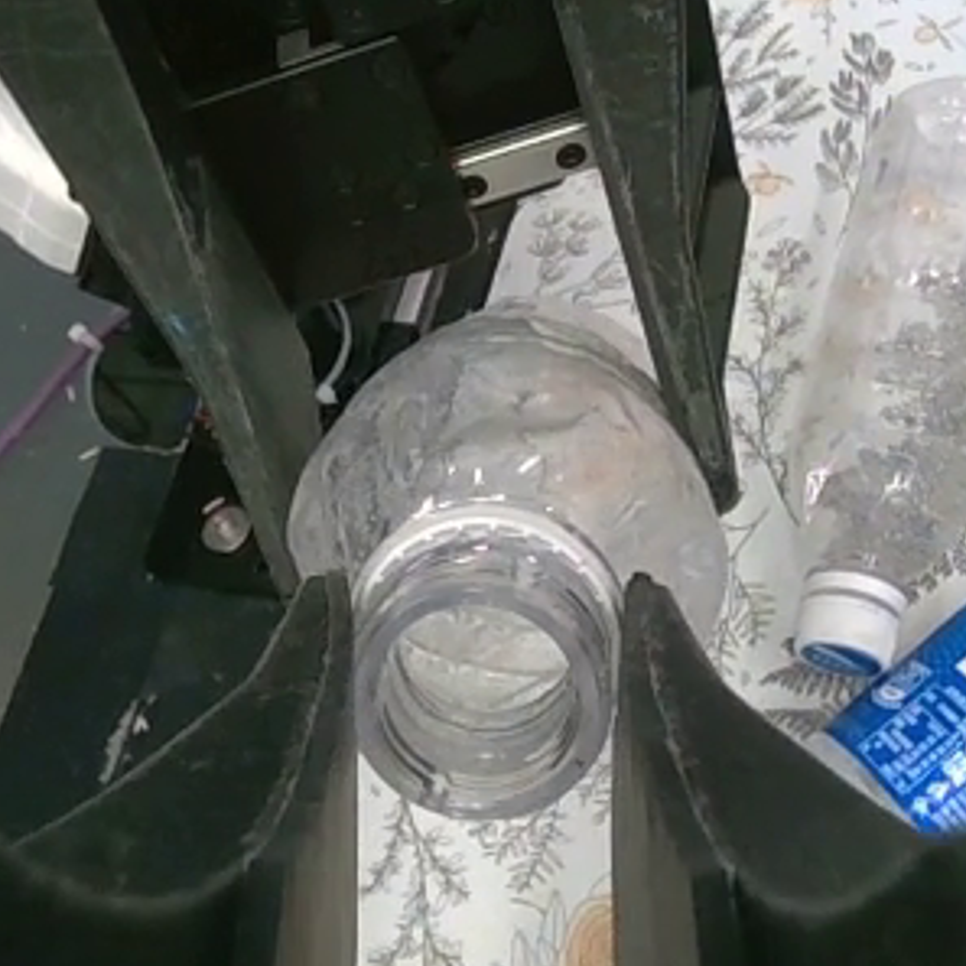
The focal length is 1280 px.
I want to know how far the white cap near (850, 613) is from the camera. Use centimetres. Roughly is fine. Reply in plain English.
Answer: About 38 centimetres from the camera.
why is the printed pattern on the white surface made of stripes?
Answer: It isn't striped, the pattern is plants and flowers.
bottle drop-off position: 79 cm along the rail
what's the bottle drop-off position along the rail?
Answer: It's 79 cm along the rail.
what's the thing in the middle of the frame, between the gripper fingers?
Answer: It's a clear, open-topped bottle.
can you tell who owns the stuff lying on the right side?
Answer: No, the photo can't show who owns it.
